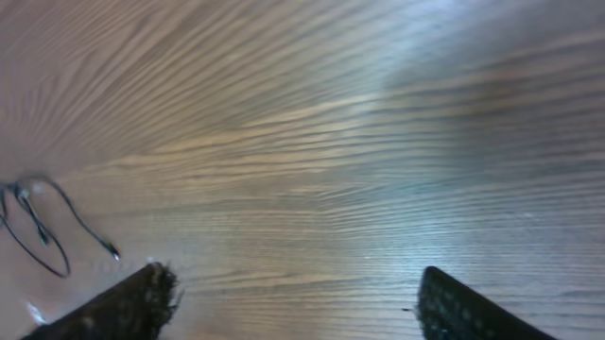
The difference in camera distance, pixel (65, 76) minus pixel (440, 87), is 0.173 meters.
The difference in camera distance, pixel (100, 68) minus pixel (306, 73), is 0.103 meters.
The difference in camera distance, pixel (107, 202) minus pixel (354, 172), is 0.195 meters.
Pixel (537, 283) lies at roughly 0.216 meters from the camera.
The distance of pixel (107, 202) from pixel (306, 73) is about 0.373 meters.
